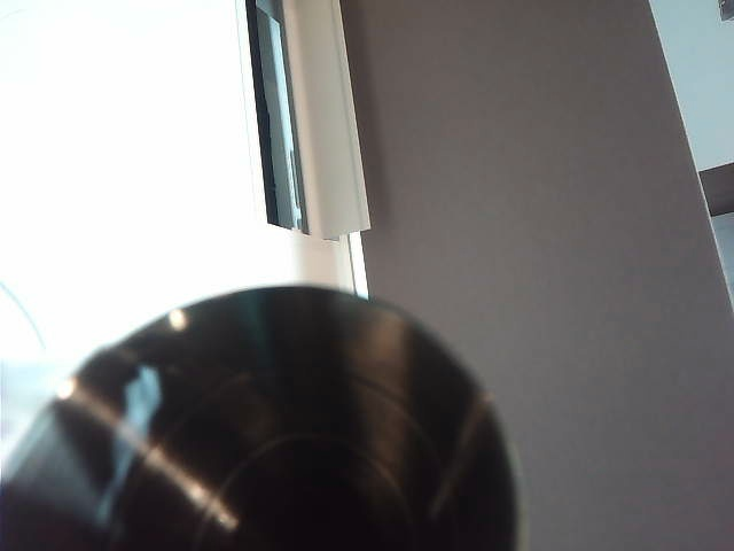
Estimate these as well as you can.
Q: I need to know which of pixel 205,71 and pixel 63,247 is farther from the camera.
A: Pixel 205,71
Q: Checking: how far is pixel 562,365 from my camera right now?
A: 45.4cm
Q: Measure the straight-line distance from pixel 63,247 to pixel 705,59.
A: 201.3cm
